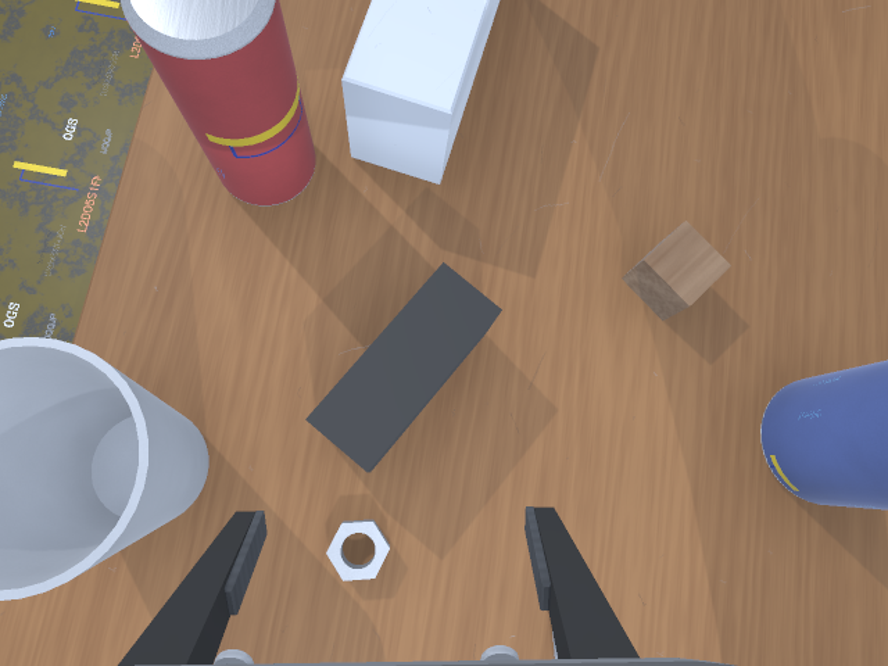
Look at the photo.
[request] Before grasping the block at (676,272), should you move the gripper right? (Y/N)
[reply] Y
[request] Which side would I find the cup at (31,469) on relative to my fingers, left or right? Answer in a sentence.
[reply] In the photo, the cup at (31,469) is found to the left of the gripper.
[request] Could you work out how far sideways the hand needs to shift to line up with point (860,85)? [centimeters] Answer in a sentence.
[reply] Centering the tool tip on point (860,85) calls for a sideways translation of 26.8 centimeters to the right.
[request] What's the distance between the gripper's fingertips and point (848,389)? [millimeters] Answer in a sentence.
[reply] Point (848,389) lies roughly 238 millimeters from the fingertips.
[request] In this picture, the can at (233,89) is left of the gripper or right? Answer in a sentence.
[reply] In this image, the can at (233,89) sits on the gripper's left.
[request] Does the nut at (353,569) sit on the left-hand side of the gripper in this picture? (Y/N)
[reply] Y
